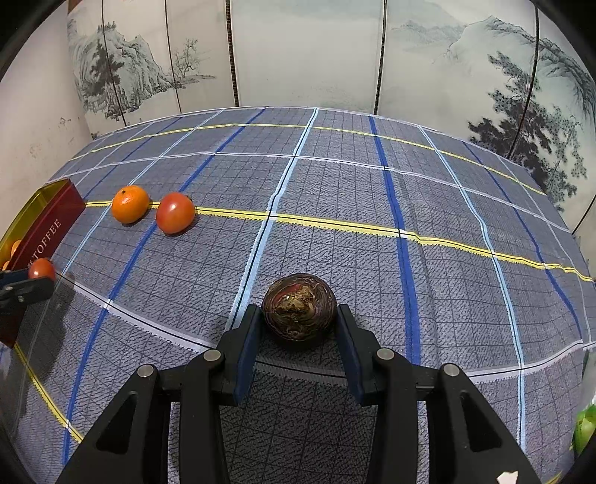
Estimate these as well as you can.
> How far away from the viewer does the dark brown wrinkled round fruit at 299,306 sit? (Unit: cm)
Looks like 10.2 centimeters.
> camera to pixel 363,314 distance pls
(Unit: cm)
Somewhere near 12.5 centimeters.
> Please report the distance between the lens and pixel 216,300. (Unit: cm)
Estimated at 13.2 centimeters.
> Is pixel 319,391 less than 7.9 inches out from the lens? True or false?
True.
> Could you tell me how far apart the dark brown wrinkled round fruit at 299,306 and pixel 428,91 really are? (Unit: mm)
About 759 millimeters.
